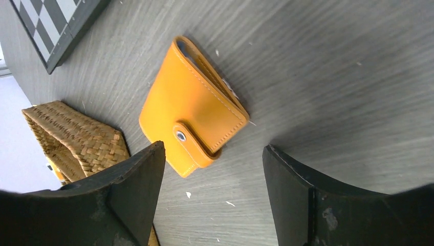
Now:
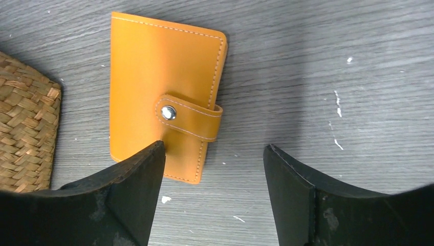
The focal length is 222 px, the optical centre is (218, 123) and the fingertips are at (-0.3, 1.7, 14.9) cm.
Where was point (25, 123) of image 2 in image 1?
[106, 157]
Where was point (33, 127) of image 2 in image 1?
[111, 159]
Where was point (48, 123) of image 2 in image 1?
[120, 155]
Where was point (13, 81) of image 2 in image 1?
[96, 136]
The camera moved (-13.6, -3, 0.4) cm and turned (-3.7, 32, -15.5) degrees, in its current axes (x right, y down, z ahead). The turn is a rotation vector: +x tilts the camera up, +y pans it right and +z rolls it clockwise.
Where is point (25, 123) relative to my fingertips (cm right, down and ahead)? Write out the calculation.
Match in image 1: (106, 157)
Lens distortion: small
Without the rotation = (106, 157) rotated by (3.7, -32, 15.5) degrees = (-154, 83)
Parallax in x = -154 - 25 = -179 px
Pixels from centre = -154 - 218 = -372 px
Depth = (focal length * move right - pixels from centre * move ahead) / parallax = (222 * (-13.6) - (-372) * 0.4) / (-179) = (-3019.2 - (-148.8)) / (-179) = -2870.4 / (-179) = 16.0 cm
Right of the camera: about -14.1 cm
Down from the camera: about 0.0 cm
From the fingertips = (right, down, depth) - fingertips = (-14.1, 0.0, 16.0) - (-0.3, 1.7, 14.9) = (-13.8, -1.7, 1.1) cm
Is that point where the fingertips would close? no
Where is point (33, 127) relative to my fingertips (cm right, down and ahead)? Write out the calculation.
Match in image 1: (111, 159)
Lens distortion: small
Without the rotation = (111, 159) rotated by (3.7, -32, 15.5) degrees = (-140, 89)
Parallax in x = -140 - 33 = -173 px
Pixels from centre = -140 - 218 = -358 px
Depth = (focal length * move right - pixels from centre * move ahead) / parallax = (222 * (-13.6) - (-358) * 0.4) / (-173) = (-3019.2 - (-143.2)) / (-173) = -2876 / (-173) = 16.6 cm
Right of the camera: about -14.0 cm
Down from the camera: about 0.3 cm
From the fingertips = (right, down, depth) - fingertips = (-14.0, 0.3, 16.6) - (-0.3, 1.7, 14.9) = (-13.7, -1.4, 1.7) cm
Is that point where the fingertips would close? no
